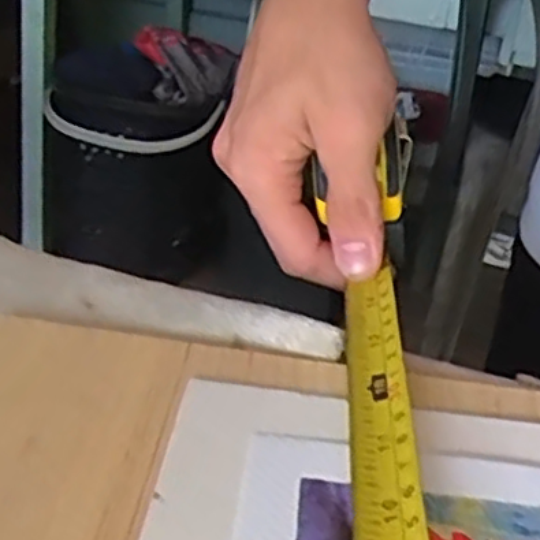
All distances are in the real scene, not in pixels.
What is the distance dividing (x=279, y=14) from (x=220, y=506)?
178 mm

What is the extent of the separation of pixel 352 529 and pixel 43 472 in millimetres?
78

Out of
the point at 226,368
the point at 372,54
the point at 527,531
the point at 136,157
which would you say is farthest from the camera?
the point at 136,157

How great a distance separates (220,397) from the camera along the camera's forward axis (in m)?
0.25

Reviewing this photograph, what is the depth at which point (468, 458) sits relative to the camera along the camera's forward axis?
0.23 metres

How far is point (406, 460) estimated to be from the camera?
22.3cm

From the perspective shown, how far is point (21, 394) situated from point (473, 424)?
0.424ft

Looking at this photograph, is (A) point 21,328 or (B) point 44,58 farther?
(B) point 44,58

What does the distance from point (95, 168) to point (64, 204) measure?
3.61 inches

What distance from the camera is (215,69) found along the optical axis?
5.168ft

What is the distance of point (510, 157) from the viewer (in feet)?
4.25

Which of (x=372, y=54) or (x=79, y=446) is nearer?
(x=79, y=446)

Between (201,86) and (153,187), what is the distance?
21.1 cm

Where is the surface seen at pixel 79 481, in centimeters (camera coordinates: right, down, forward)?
(-4.7, 5.2, 21.7)

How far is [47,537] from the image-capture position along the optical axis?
20.1 cm

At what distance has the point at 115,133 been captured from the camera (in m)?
1.53

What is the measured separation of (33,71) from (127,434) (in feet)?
4.89

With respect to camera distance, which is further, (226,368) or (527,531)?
(226,368)

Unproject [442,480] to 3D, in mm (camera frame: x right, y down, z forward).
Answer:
(46, 55, 226)

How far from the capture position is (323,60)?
11.48 inches

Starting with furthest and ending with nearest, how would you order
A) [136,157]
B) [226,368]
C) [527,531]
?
[136,157]
[226,368]
[527,531]

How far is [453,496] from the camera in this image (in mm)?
220

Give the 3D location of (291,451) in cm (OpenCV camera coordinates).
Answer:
(0.6, 4.8, 23.0)
